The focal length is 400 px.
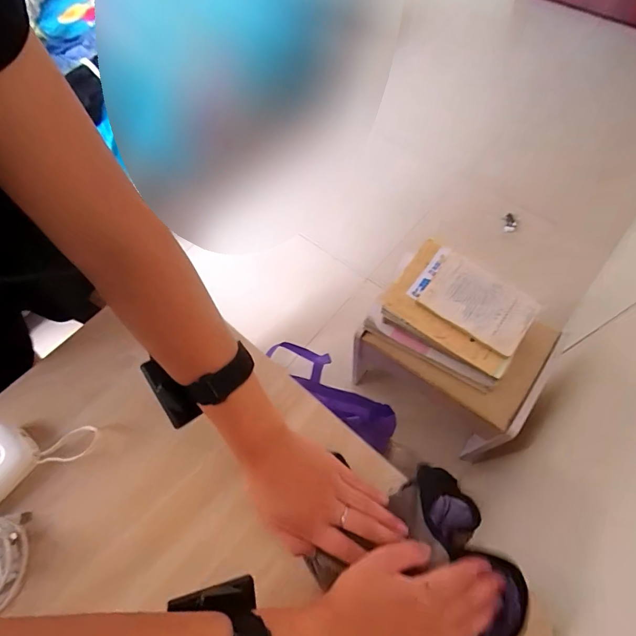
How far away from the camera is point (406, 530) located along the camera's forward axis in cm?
39.2

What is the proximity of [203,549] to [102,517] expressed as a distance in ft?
0.387

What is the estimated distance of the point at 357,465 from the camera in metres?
0.429

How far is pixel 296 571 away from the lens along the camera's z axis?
1.305 ft

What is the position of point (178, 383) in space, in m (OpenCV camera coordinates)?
(-0.124, 0.058, 0.357)

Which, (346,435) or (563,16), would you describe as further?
(563,16)

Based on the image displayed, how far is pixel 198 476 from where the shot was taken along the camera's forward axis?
43.8 cm

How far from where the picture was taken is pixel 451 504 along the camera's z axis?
0.411 meters

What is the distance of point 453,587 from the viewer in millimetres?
345

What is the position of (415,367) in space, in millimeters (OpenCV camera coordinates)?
(212, 107, 880)

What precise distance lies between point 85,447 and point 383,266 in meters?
1.097

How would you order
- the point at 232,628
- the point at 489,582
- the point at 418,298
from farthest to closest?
the point at 418,298 > the point at 489,582 > the point at 232,628

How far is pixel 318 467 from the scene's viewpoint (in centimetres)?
39.2

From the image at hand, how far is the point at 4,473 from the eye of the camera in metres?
0.431

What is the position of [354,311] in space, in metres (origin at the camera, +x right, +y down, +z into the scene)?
(0.128, -0.021, 1.414)

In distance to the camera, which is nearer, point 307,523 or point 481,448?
point 307,523

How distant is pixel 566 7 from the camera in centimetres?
163.5

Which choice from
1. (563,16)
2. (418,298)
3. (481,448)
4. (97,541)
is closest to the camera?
(97,541)

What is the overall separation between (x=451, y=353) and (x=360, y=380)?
0.559 m

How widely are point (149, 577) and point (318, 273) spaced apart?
1150 millimetres

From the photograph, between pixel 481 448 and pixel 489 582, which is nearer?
pixel 489 582

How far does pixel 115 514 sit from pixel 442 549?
13.27 inches

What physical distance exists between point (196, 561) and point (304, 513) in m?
0.129
